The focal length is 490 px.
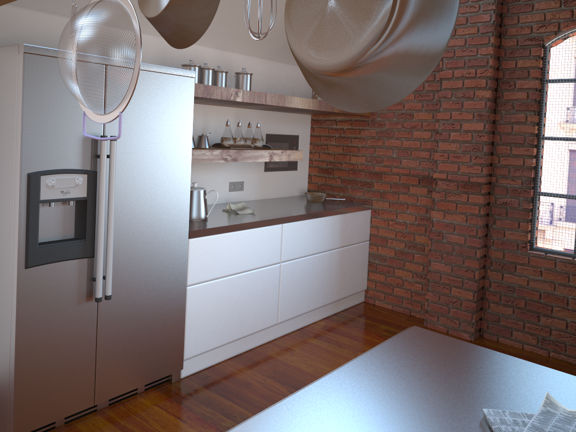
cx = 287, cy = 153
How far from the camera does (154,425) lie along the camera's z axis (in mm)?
2404

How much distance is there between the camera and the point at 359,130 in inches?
173

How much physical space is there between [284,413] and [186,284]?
6.39 feet

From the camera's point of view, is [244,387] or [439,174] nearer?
[244,387]

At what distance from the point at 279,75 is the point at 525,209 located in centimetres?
224

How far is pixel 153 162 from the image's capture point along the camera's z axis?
2.59 m

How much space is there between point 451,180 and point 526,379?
2.68m

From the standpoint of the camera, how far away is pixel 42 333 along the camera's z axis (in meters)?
2.21

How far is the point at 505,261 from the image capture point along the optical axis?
142 inches

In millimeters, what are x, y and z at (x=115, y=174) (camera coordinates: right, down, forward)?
(-827, 100, 2368)

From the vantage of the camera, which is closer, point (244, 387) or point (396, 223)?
point (244, 387)

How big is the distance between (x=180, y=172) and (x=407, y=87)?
2270 mm

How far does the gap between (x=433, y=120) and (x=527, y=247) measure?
1.17 m

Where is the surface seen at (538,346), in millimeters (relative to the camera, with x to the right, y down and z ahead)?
(1750, 1348, 3456)

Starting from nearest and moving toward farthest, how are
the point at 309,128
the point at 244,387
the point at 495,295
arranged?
the point at 244,387 → the point at 495,295 → the point at 309,128

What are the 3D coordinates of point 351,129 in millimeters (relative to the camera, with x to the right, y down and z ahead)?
(572, -223, 4470)

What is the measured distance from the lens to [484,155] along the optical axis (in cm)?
356

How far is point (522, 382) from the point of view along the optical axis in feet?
3.72

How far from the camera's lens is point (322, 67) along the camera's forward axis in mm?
614

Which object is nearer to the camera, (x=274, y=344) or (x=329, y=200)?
(x=274, y=344)

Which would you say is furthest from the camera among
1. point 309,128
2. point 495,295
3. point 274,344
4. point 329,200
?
point 309,128

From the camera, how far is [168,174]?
2.67 m

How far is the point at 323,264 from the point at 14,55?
101 inches
